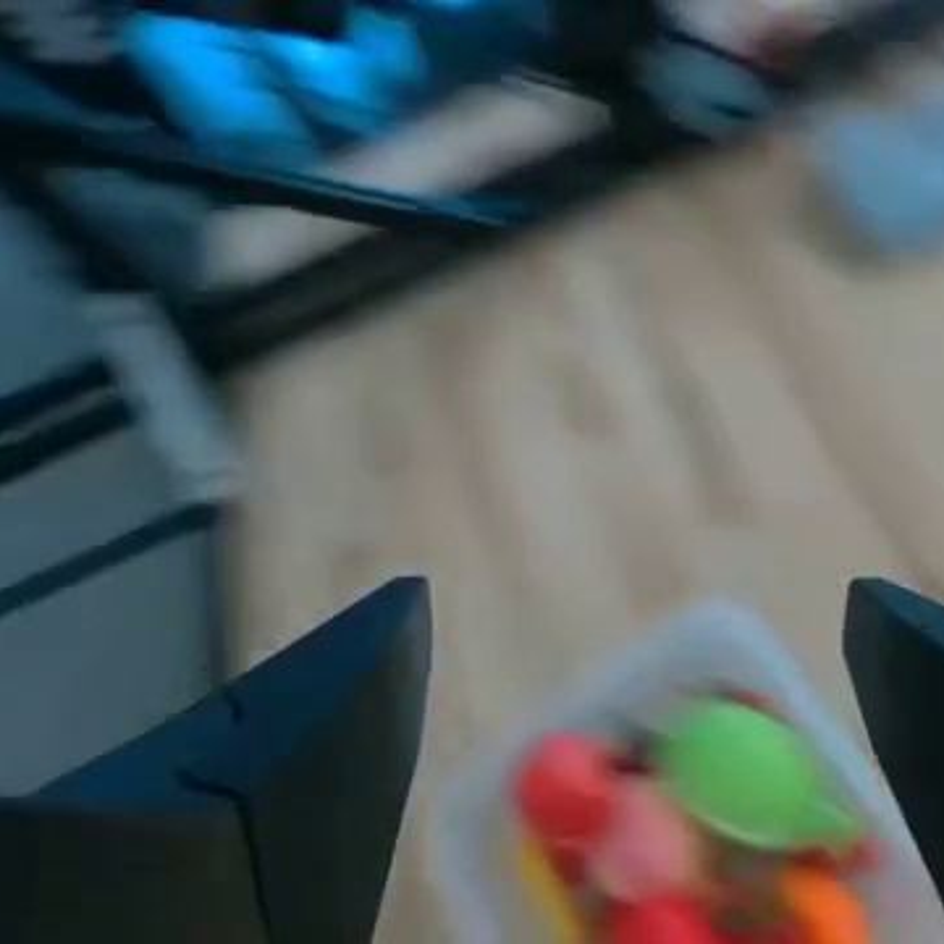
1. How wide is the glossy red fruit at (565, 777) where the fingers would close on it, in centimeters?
4.4 centimeters.
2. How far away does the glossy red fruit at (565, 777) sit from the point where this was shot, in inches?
14.2 inches.
